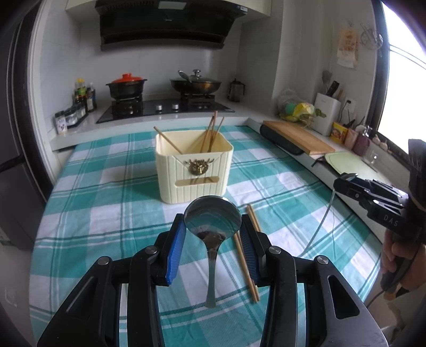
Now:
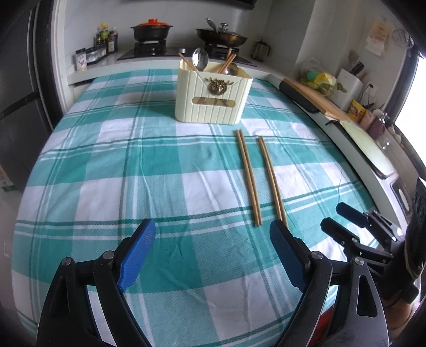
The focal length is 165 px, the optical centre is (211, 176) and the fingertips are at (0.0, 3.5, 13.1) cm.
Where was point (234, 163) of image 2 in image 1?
[227, 244]
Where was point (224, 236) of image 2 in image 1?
[227, 317]
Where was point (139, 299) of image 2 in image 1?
out of view
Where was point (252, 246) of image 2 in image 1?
[253, 321]
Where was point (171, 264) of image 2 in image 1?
[185, 345]
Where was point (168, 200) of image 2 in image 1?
[170, 293]
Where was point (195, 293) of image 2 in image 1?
out of view
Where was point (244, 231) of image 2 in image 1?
[244, 310]
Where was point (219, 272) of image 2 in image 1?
[228, 345]
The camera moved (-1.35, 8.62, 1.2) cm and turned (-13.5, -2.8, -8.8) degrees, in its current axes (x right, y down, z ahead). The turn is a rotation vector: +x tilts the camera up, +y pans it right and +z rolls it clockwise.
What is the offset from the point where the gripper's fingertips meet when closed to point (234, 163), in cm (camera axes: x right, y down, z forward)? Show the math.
Match in image 1: (227, 244)
Lens distortion: too large to triangulate
Depth ≈ 30.6 cm
Right of the camera ≈ 4.4 cm
Down from the camera ≈ -2.5 cm
Offset = (right, down, depth) - fingertips = (4.4, -2.5, 30.6) - (0.0, 3.5, 13.1) = (4.4, -6.0, 17.5) cm
Between the fingers? no
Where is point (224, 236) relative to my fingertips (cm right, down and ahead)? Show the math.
Match in image 1: (227, 317)
Lens distortion: too large to triangulate
Depth ≈ 21.1 cm
Right of the camera ≈ 1.8 cm
Down from the camera ≈ 8.0 cm
Offset = (right, down, depth) - fingertips = (1.8, 8.0, 21.1) - (0.0, 3.5, 13.1) = (1.8, 4.5, 8.0) cm
Between the fingers? no
